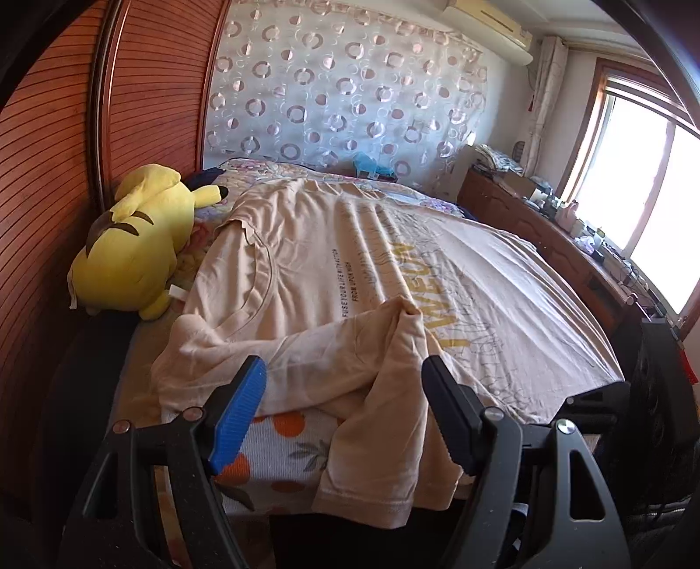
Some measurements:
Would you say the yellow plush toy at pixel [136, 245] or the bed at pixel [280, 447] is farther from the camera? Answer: The yellow plush toy is further away.
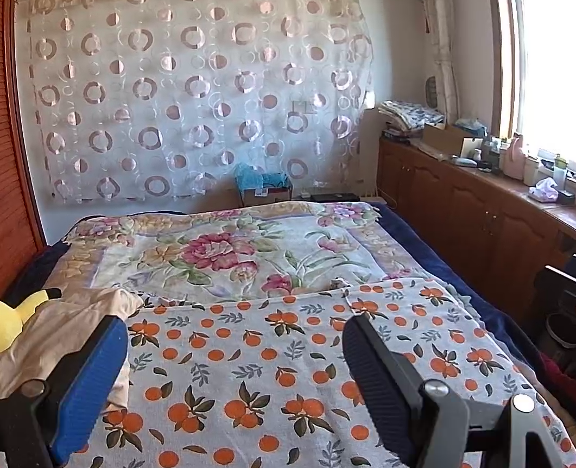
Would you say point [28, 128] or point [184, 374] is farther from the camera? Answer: Point [28, 128] is further away.
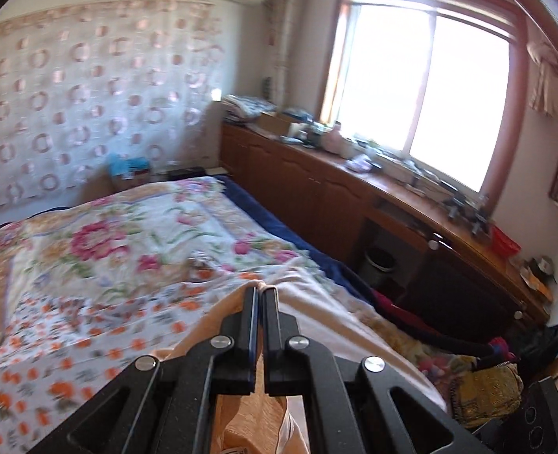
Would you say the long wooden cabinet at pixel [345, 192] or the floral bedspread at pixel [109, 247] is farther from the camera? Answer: The long wooden cabinet is further away.
